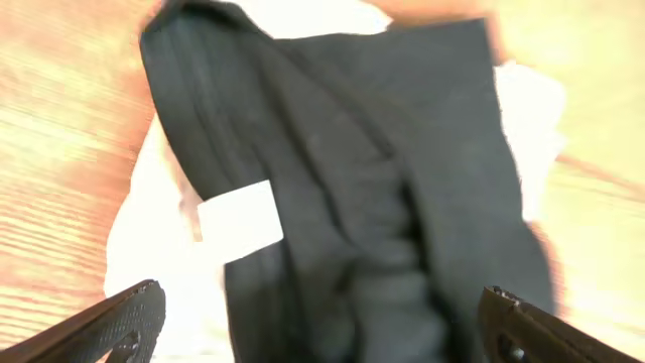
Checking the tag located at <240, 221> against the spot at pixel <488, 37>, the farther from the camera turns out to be the spot at pixel <488, 37>.
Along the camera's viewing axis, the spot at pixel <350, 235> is 6.0 inches out.
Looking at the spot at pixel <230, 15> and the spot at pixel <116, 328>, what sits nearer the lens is the spot at pixel <116, 328>.
